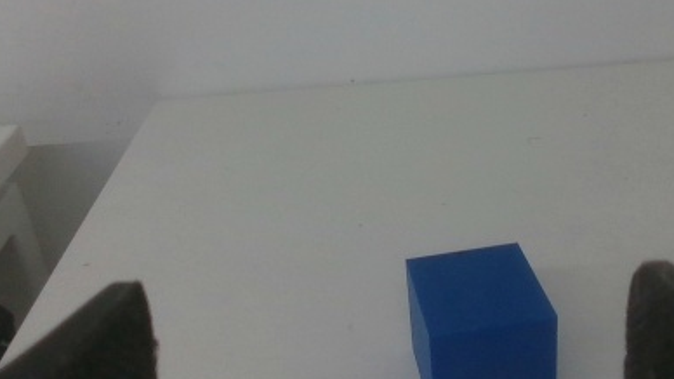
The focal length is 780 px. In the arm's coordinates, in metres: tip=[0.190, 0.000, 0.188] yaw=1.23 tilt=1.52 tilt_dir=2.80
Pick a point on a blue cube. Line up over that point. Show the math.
Blue cube: at (483, 334)
Where the gripper would land: below the picture
Error right in the picture ≈ 0.027 m
Error up in the picture ≈ 0.137 m
Picture right, in the arm's axes = (cos(yaw), sin(yaw)) = (cos(1.23), sin(1.23)) = (0.334, 0.942)
Picture up, in the arm's axes = (-sin(yaw), cos(yaw)) = (-0.942, 0.334)
Move = error right × picture right + error up × picture up = 0.027 × (0.334, 0.942) + 0.137 × (-0.942, 0.334) = (-0.120, 0.071) m
New position = tip + move = (0.190, 0.000) + (-0.120, 0.071) = (0.070, 0.071) m
Distance to move = √((-0.120)² + 0.071²) = 0.139 m
Lined up before the move (within 0.02 m)? 0.139 ≥ 0.02, so no
